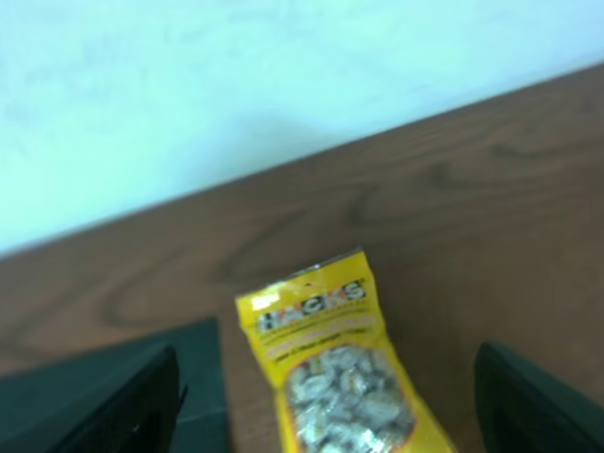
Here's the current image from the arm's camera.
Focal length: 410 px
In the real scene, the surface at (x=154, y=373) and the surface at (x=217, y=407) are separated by 10.0 inches, point to point.
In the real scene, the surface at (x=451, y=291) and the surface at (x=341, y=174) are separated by 6.4 inches, point to point.
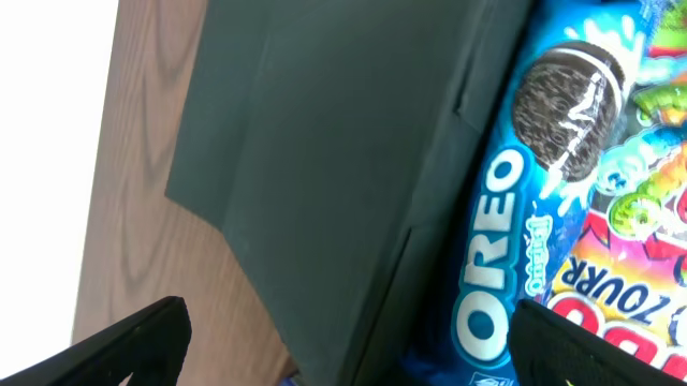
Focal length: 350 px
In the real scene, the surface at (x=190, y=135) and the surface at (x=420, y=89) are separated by 9.3 inches, point to point.
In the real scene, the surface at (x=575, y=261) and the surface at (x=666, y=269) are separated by 1.1 inches, point to point.
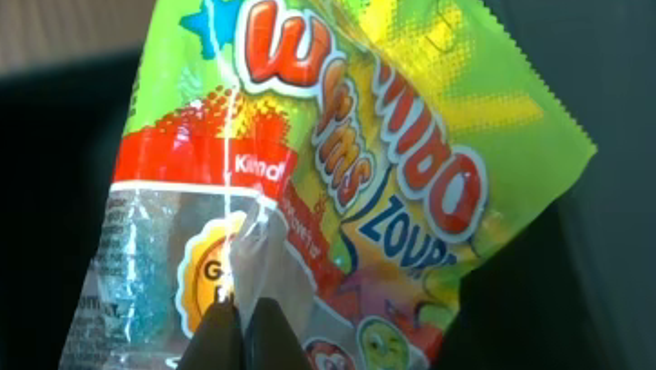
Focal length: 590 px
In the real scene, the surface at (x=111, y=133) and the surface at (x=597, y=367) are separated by 9.7 inches, point to point.
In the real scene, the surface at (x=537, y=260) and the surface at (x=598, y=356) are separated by 2.1 inches, point to point.
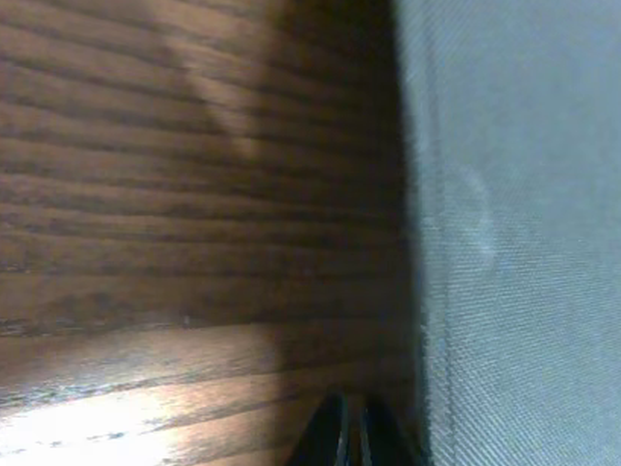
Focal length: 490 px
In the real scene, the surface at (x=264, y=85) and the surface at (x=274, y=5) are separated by 0.7 inches, point to point.
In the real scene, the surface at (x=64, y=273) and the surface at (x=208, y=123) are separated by 1.6 inches, point to point.
